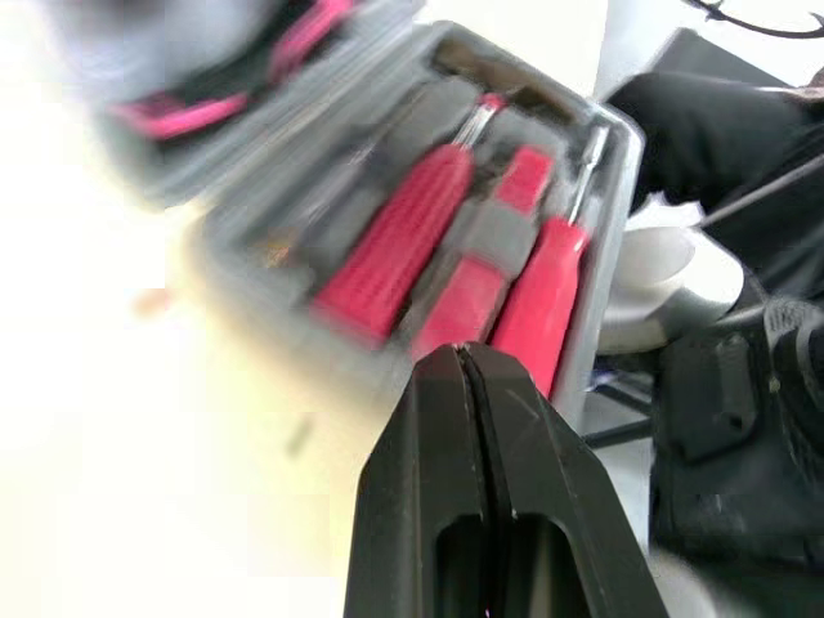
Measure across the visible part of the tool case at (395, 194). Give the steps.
Physical span ≈ 19.1 cm
Edges: (104, 127), (618, 247)
Span in the image = sqrt((618 - 104)^2 + (247 - 127)^2) = 528 px
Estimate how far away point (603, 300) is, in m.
0.20
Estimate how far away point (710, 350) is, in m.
0.27
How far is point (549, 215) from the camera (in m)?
0.20
